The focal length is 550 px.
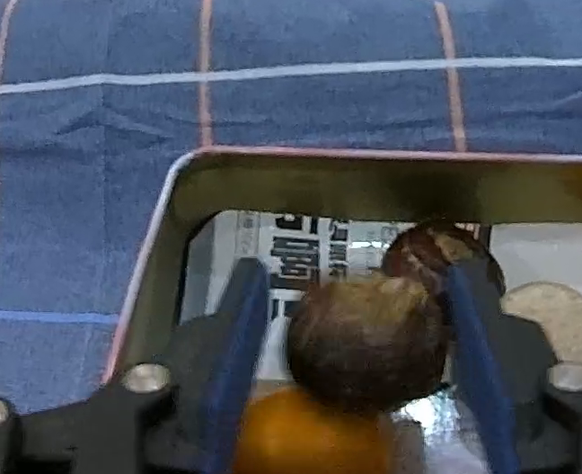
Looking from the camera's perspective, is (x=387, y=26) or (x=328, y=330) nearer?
(x=328, y=330)

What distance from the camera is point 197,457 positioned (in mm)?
75

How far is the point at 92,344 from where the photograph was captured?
0.17 meters

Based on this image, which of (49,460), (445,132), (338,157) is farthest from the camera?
(445,132)

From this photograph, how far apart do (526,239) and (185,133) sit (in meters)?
0.12

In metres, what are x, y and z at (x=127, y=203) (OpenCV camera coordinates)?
(-0.059, -0.010, 0.191)

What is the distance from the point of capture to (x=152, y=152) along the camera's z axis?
7.53 inches

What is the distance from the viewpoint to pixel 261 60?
188 mm

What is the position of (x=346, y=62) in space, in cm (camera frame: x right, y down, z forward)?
(1.9, -6.1, 18.5)

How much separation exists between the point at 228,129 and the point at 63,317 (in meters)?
0.09

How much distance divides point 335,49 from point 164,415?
0.476 ft

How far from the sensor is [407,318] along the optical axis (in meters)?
0.10

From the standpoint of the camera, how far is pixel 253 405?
0.415 ft

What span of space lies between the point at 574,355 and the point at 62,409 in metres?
0.12

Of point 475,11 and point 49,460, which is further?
point 475,11

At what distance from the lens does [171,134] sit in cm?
19.1

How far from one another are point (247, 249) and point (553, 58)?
0.430 feet

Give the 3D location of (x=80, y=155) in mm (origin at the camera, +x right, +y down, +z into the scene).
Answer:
(-78, -27, 190)

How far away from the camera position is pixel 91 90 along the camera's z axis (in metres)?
0.19

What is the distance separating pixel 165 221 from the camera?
145 millimetres

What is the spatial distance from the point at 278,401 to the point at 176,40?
0.13 metres

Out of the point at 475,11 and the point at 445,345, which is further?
the point at 475,11

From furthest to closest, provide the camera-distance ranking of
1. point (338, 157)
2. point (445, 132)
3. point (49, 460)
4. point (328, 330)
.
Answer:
point (445, 132), point (338, 157), point (328, 330), point (49, 460)
